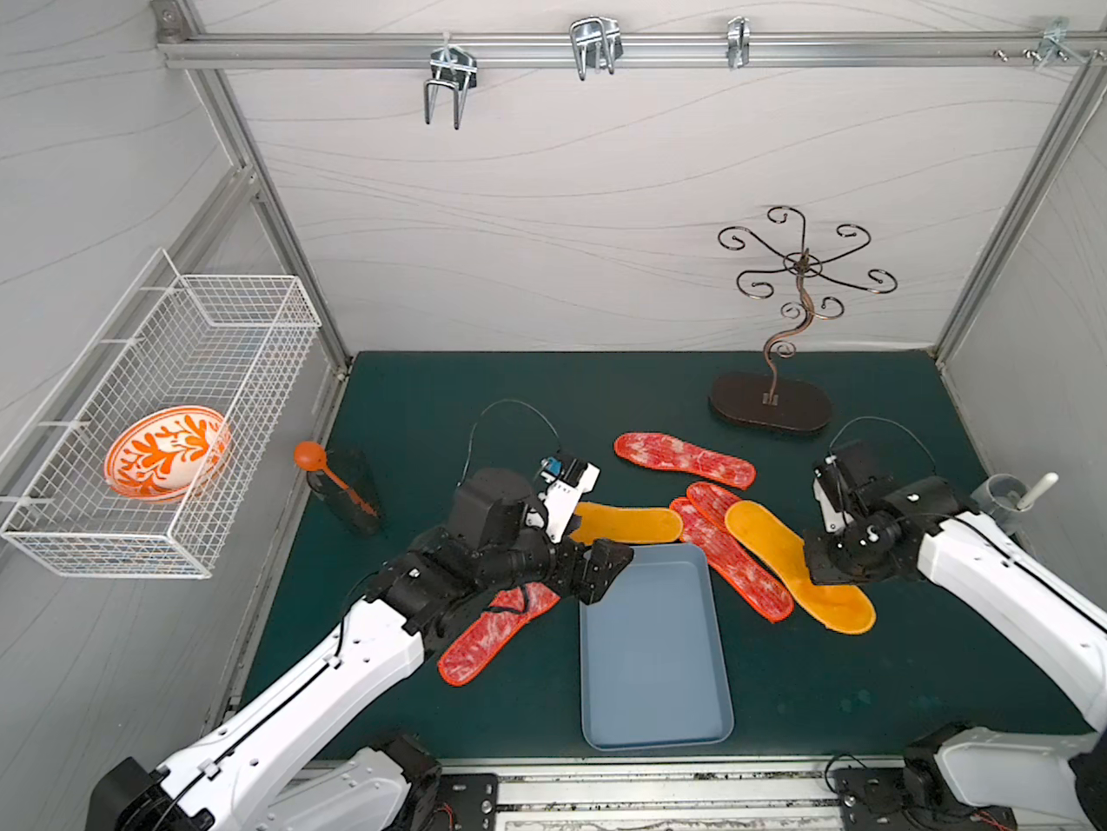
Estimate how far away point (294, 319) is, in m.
0.773
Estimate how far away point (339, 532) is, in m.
0.973
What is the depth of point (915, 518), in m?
0.571
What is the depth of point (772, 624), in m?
0.903
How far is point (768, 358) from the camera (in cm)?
107.4
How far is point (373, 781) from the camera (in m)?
0.607
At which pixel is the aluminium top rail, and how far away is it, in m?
(175, 51), 0.790 m
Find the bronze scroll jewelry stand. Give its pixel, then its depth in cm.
(756, 398), 115.4 cm
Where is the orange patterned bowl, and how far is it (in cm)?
(164, 454), 67.5 cm
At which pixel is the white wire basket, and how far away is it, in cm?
(142, 464), 65.8 cm
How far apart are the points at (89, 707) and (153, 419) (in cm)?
31.4
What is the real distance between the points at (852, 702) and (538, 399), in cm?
70.4
